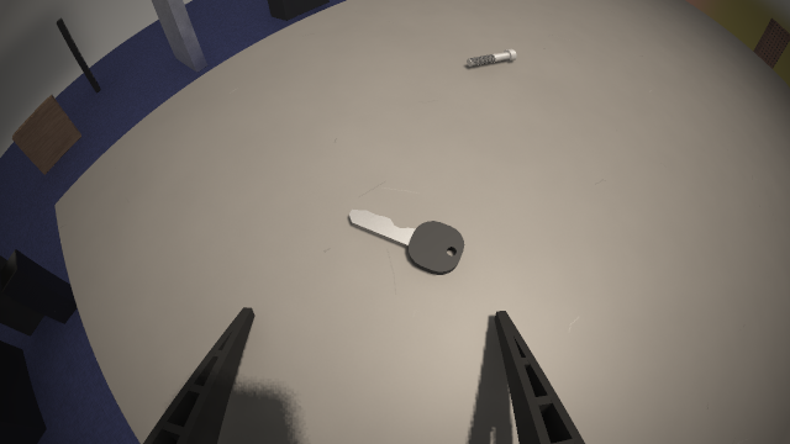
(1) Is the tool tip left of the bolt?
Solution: Yep.
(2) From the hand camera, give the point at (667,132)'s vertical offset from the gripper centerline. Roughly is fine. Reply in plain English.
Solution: Go 5 cm up.
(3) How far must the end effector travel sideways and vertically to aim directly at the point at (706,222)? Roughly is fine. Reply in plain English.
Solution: Shift 21 cm right and 2 cm up.
